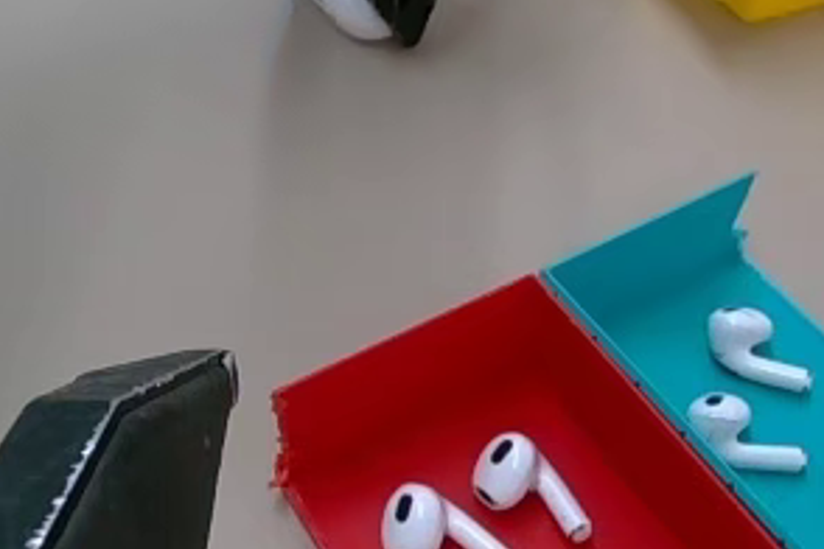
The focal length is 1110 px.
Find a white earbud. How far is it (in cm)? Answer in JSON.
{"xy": [416, 519], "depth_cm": 24.6}
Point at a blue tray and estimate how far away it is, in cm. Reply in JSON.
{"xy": [654, 329], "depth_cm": 29.8}
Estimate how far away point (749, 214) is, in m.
0.33
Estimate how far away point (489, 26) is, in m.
0.39
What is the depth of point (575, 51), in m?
0.38
